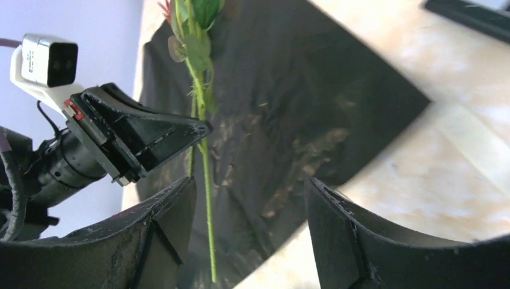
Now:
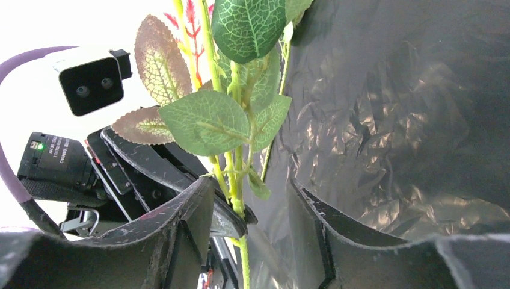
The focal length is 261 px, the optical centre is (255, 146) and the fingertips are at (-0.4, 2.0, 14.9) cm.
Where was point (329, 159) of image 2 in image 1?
[242, 143]
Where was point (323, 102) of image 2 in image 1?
[229, 101]
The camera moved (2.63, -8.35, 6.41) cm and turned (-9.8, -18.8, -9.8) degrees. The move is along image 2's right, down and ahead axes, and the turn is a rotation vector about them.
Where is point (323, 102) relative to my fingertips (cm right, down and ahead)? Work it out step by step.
Same point in image 1: (229, 101)
Lens distortion: small
Without the rotation = (229, 101) rotated by (9.8, 18.8, 9.8) degrees = (329, 55)
Shift in y = 55 - 102 = -47 px
Pixels from centre = 55 - 146 = -91 px
Depth = (focal length * move down - pixels from centre * move ahead) / shift = (261 * (-8.35) - (-91) * 6.41) / (-47) = (-2179.35 - (-583.31)) / (-47) = -1596.04 / (-47) = 34.0 cm
Right of the camera = (x - centre x) * depth / focal length = (323 - 255) * 34.0 / 261 = 8.9 cm
Down from the camera = (y - centre y) * depth / focal length = (102 - 146) * 34.0 / 261 = -5.7 cm
Offset = (right, down, depth) - fingertips = (8.9, -5.7, 34.0) - (-0.4, 2.0, 14.9) = (9.3, -7.7, 19.1) cm
If I closed now, would that point be between the fingertips? no
